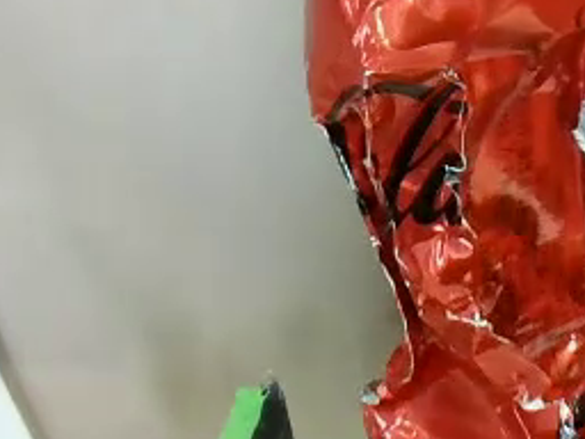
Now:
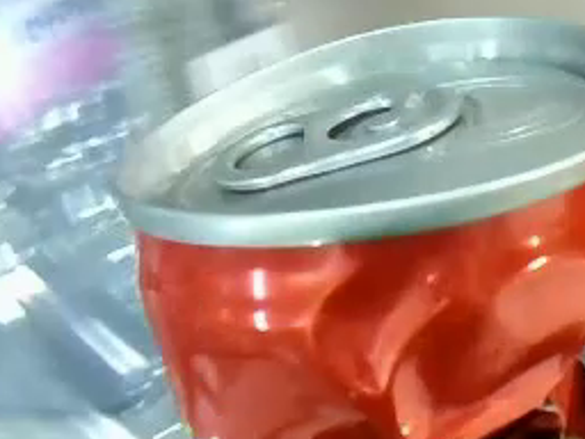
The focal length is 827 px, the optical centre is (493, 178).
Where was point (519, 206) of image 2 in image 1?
moved
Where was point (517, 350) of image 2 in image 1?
moved
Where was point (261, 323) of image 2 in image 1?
moved
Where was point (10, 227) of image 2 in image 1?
out of view
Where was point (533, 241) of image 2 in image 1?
moved
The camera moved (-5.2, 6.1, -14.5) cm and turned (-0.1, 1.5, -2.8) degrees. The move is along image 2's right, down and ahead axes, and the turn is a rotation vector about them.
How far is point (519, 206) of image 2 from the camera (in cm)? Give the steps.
In image 1: it moved, so can't triangulate
Depth ≈ 8.7 cm
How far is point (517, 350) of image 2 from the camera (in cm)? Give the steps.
In image 1: it moved, so can't triangulate
Depth ≈ 9.0 cm
